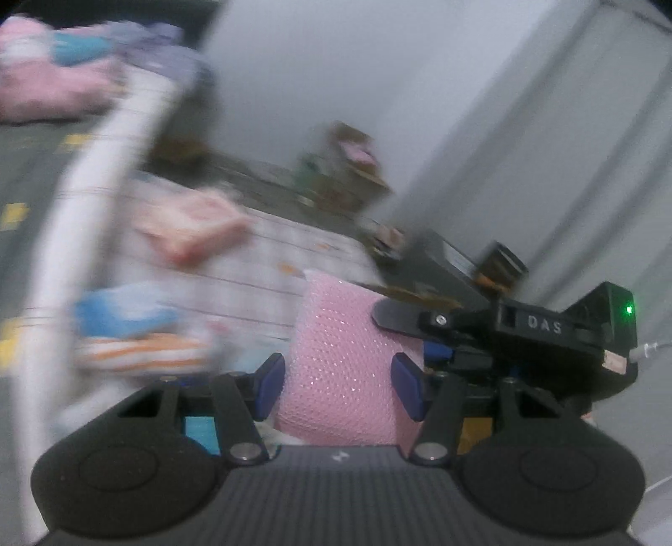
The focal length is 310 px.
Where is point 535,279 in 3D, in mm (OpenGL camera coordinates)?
(948, 49, -1337)

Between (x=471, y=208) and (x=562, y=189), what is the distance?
0.547m

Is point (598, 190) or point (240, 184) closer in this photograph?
point (598, 190)

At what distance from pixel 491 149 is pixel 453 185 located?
32.8cm

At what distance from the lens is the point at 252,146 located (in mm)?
1755

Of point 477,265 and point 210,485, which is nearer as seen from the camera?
point 210,485

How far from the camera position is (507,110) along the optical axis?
139.7 cm

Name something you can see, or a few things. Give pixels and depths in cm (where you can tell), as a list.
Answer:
- pale checked cover (269, 261): 57.2 cm
- pink textured cushion (336, 370)

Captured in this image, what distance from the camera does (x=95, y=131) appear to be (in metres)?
0.463

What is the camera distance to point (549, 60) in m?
1.116

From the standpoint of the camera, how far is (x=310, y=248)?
0.676m

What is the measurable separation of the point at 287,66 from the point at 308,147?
57.0 centimetres

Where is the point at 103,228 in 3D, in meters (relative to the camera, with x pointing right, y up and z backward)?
(-0.327, 0.084, -0.333)

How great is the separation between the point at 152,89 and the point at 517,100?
178.7 cm

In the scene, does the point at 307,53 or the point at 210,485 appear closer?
the point at 210,485

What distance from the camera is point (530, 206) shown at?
4.475ft

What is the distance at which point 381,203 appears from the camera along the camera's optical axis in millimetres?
1844

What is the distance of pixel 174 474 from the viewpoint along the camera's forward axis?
4.8 cm
